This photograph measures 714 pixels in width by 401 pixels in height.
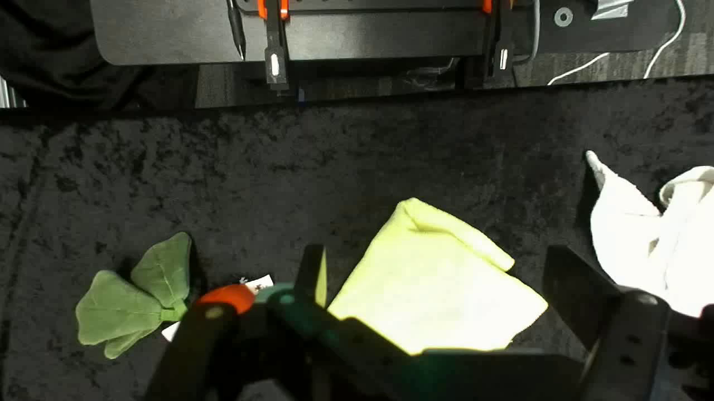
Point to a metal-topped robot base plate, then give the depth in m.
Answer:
(362, 33), 0.439 m

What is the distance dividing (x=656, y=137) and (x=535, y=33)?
16.7cm

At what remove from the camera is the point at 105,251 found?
1.368 ft

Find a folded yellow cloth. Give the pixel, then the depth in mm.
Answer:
(440,284), 423 mm

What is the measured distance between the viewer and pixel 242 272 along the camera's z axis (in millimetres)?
428

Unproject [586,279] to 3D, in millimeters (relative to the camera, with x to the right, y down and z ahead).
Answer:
(73, 24, 131)

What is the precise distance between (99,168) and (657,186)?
0.566m

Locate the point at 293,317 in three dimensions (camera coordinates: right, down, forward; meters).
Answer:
(-0.017, 0.030, 0.106)

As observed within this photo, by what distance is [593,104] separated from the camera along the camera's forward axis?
408mm

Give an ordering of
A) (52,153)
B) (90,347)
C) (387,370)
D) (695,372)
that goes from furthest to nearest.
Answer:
(90,347), (52,153), (695,372), (387,370)

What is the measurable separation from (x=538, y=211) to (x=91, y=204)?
454 mm

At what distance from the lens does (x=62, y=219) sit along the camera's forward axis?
1.340 feet

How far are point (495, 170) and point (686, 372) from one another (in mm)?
320

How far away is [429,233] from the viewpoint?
0.412 metres

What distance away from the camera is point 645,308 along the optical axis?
11.0 centimetres

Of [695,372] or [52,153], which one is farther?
[52,153]

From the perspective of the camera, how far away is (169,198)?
0.409 metres

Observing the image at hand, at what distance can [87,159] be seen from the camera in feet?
1.305

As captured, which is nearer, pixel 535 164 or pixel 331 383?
pixel 331 383
